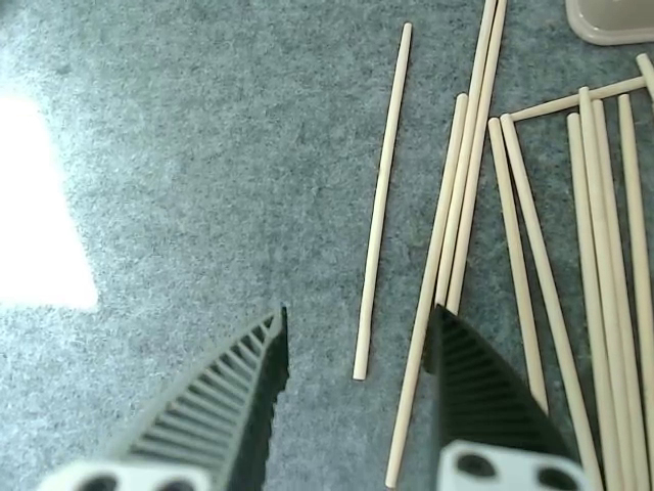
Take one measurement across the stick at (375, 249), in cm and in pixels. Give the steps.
Physical size: about 19.3 cm
Opposite edges: (358, 379), (405, 24)
Size in pixels = sqrt((405 - 358)^2 + (379 - 24)^2) = 358 px
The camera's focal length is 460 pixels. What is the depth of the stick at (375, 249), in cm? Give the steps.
Depth = focal length * physical size / size in pixels = 460 * 19.3 / 358 = 24.8 cm
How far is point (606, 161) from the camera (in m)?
0.221
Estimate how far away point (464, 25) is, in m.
0.256
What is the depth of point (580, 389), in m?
0.203
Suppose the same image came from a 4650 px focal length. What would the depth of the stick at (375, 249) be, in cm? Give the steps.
Depth = focal length * physical size / size in pixels = 4650 * 19.3 / 358 = 250.7 cm
